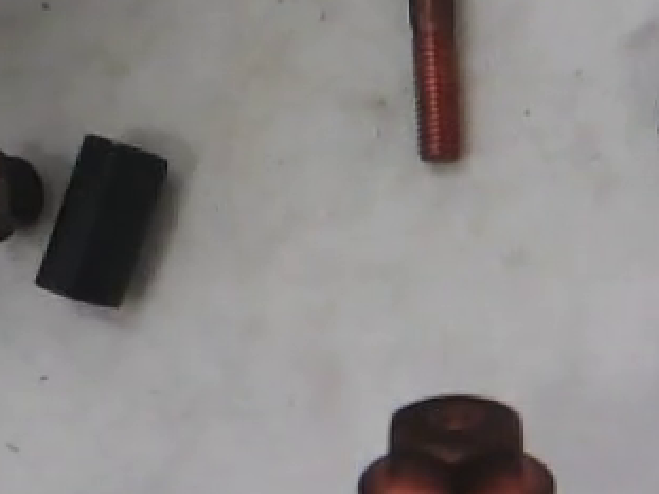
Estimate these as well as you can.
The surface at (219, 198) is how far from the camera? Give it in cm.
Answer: 23.3 centimetres
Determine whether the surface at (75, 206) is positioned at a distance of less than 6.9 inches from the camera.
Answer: No
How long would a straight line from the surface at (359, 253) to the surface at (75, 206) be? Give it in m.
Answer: 0.059 metres
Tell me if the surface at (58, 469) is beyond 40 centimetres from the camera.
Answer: No
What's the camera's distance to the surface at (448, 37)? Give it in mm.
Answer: 219 millimetres
